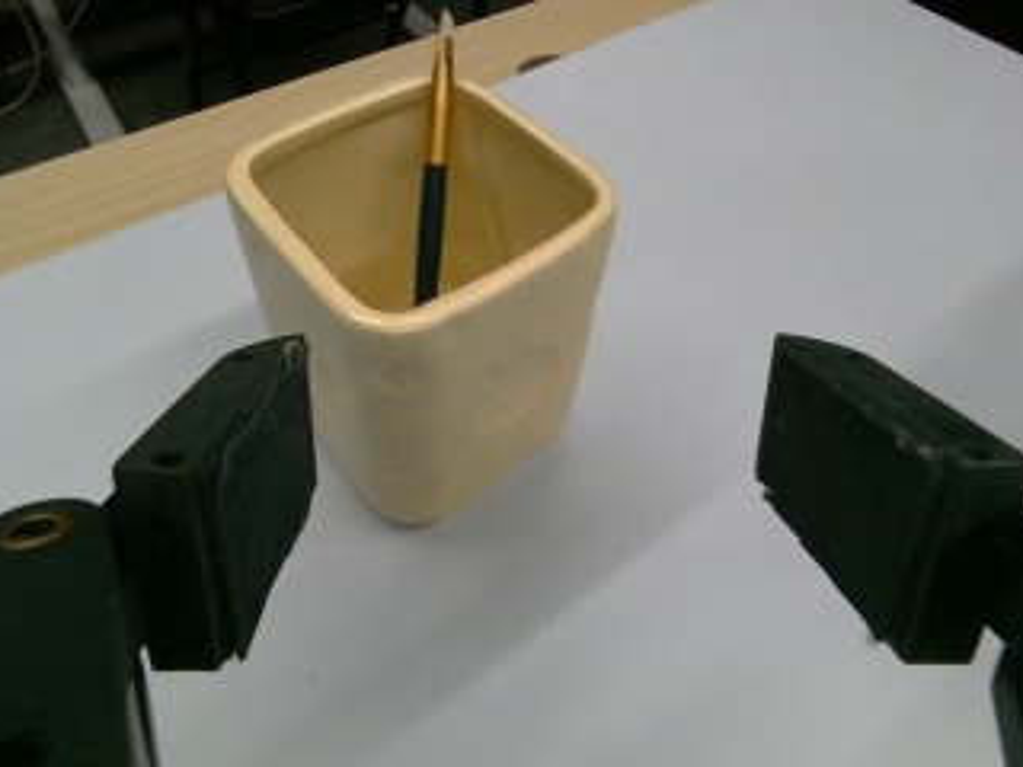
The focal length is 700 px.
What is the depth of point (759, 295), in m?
0.313
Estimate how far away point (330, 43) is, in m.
1.579
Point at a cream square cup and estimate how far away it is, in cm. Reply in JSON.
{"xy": [445, 375], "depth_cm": 16.9}
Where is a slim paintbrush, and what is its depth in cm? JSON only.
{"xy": [442, 87], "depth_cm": 20.4}
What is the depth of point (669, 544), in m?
0.242
